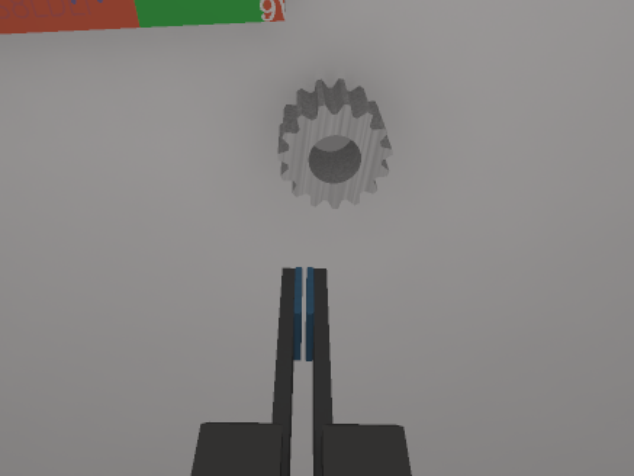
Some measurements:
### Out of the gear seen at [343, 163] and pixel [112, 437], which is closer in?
the gear seen at [343, 163]

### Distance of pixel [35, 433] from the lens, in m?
0.255 m

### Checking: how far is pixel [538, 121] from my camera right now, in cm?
16.8 cm

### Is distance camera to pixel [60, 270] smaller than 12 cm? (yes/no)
no

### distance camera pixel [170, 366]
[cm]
22.9 cm

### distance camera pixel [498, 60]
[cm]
15.6 cm

